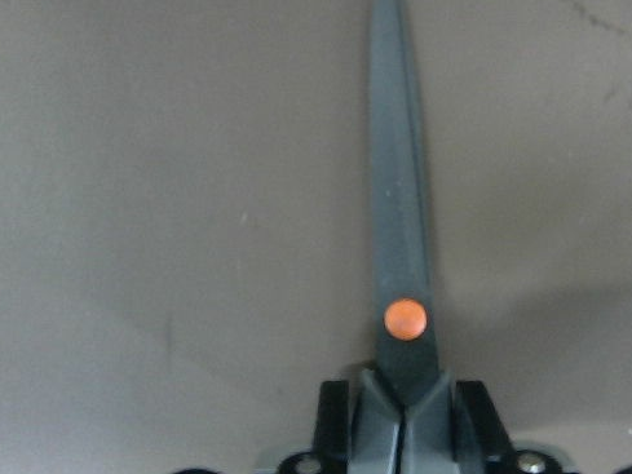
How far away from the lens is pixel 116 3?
137 mm

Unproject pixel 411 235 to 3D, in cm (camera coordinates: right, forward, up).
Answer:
(2.3, 14.0, 0.0)

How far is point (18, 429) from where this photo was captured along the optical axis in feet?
0.523

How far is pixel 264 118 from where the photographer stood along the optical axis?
0.459 feet

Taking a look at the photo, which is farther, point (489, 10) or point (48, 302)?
point (48, 302)

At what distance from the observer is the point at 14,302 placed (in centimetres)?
15.3

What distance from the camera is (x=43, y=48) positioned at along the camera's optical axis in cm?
14.0

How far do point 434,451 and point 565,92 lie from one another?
9.0cm

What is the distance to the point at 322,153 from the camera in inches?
5.54

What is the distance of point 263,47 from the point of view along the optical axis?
13.7 centimetres

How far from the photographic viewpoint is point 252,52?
137 mm

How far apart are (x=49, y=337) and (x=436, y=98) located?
0.365 feet

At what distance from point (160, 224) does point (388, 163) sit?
56mm

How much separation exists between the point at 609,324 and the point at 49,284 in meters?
0.139

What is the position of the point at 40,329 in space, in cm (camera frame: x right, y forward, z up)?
(-6.8, 15.4, -2.3)

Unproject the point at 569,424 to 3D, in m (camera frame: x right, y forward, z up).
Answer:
(0.066, 0.151, -0.049)

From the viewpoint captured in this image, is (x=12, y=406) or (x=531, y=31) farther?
(x=12, y=406)

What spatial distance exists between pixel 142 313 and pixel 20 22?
7.2cm

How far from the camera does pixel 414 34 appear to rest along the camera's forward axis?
13.4 centimetres
